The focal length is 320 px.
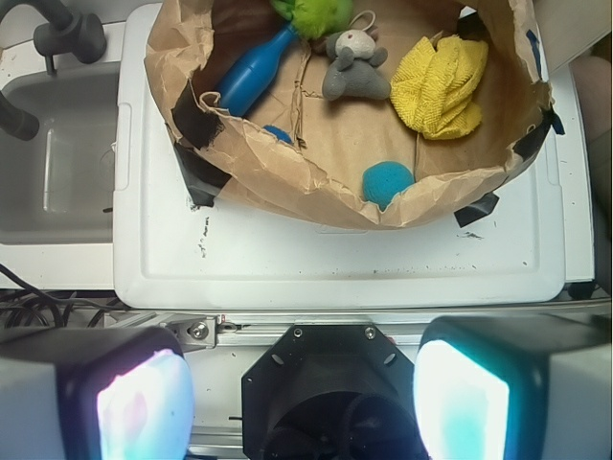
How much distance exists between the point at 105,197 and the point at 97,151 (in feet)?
0.166

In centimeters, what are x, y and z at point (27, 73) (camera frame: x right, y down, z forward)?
(-27.9, -17.0, 30.0)

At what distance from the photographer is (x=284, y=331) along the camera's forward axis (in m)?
0.272

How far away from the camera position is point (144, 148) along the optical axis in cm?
28.6

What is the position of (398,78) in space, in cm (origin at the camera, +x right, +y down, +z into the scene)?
(9.3, -13.5, 26.7)

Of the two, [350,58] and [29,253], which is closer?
[350,58]

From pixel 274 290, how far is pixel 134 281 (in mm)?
126

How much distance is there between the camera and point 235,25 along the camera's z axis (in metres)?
0.286

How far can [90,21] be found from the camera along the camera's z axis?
10.84 inches

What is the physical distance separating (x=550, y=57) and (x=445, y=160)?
6.26 inches

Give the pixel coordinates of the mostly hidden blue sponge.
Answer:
[279,133]

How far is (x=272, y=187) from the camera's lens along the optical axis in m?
0.170

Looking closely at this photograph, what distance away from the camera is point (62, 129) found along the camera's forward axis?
31.2 centimetres

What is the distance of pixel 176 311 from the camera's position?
0.279m

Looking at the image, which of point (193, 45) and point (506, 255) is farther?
point (506, 255)

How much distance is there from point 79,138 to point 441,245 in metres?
0.368

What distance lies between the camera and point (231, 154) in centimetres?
16.9

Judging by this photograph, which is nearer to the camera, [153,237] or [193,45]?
[193,45]
